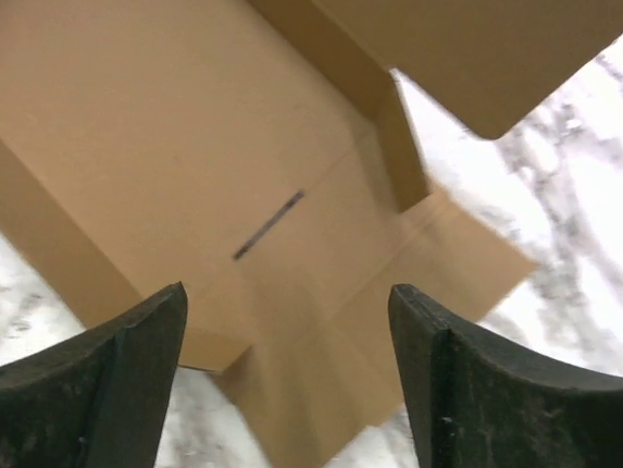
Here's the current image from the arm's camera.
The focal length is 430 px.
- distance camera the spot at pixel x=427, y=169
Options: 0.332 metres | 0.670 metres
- 0.332 metres
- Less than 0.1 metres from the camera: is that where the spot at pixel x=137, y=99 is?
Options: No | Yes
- No
